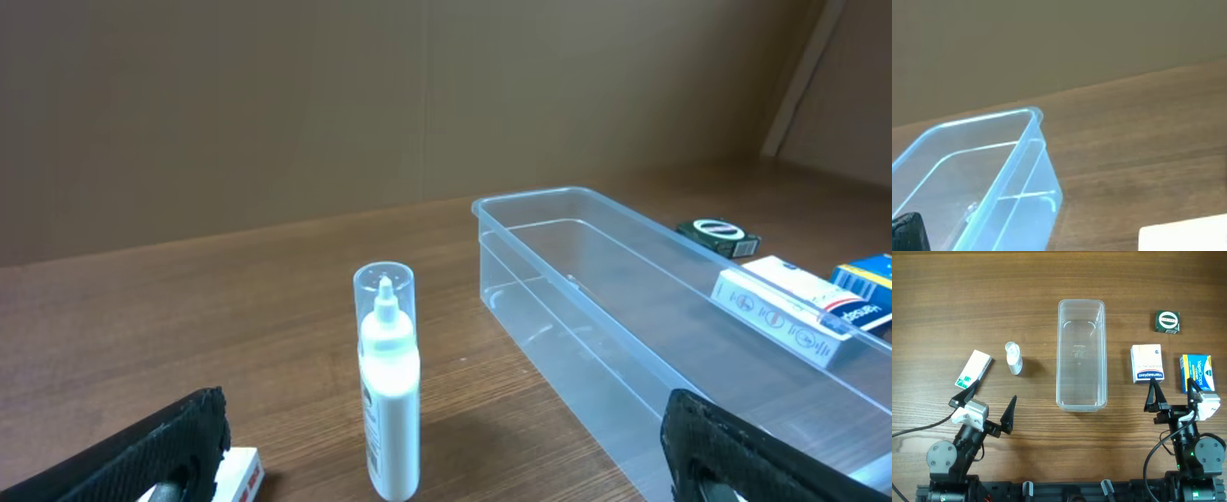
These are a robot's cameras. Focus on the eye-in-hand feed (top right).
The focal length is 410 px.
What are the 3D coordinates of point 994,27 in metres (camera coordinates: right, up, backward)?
(-0.094, 0.150, -0.634)

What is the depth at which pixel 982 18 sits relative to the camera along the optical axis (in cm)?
63.2

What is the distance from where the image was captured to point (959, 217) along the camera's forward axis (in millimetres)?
452

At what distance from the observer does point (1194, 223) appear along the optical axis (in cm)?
28.6

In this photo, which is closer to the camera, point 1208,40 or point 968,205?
point 968,205

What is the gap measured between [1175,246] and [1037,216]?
13.8cm

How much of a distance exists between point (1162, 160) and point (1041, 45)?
29.4 centimetres

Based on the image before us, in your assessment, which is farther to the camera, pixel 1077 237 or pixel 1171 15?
pixel 1171 15

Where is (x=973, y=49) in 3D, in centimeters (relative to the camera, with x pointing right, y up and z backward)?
(-13.0, 12.0, -66.5)

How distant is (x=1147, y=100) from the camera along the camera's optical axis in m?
0.547

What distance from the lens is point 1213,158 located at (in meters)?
0.398

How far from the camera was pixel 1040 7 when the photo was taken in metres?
0.598

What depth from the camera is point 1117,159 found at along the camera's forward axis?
0.457 m

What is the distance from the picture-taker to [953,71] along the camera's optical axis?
2.283 feet

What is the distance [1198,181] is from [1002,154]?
0.193 metres

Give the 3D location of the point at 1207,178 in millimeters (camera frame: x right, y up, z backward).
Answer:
(140, -51, -377)

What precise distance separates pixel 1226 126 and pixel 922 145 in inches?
12.29

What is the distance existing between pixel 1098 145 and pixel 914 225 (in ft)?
1.328

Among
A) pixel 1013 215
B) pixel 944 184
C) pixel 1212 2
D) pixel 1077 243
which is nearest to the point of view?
pixel 1013 215

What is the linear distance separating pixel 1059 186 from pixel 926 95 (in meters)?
0.391

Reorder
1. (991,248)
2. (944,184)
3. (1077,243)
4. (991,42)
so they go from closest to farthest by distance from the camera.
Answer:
(991,248) < (1077,243) < (944,184) < (991,42)

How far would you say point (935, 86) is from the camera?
720mm

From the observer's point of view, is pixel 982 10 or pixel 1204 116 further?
pixel 982 10
